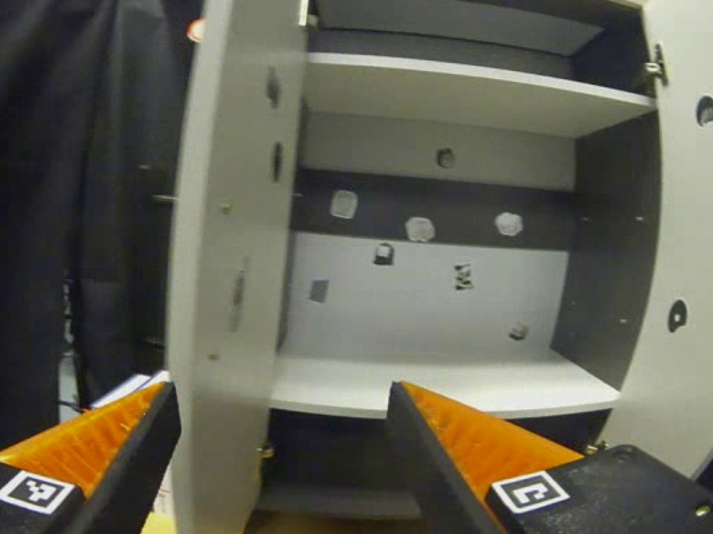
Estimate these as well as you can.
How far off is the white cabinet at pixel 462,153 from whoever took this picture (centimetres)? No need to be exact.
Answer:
66 cm.
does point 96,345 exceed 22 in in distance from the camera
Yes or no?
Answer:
Yes.
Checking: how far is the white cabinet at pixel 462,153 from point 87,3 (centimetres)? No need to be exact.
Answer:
77 cm.
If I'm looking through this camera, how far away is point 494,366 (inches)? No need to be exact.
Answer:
25 in.
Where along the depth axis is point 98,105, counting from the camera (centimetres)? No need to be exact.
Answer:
66 cm.
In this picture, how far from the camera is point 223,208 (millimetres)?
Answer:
225 mm.
